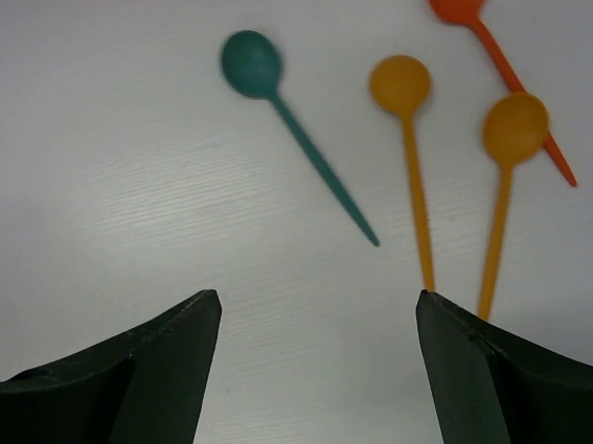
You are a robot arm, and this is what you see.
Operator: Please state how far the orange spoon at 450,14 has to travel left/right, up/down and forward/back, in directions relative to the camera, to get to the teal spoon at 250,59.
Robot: Left by 13.3 cm; down by 2.6 cm; forward by 0.9 cm.
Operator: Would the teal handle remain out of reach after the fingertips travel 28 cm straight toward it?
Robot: No.
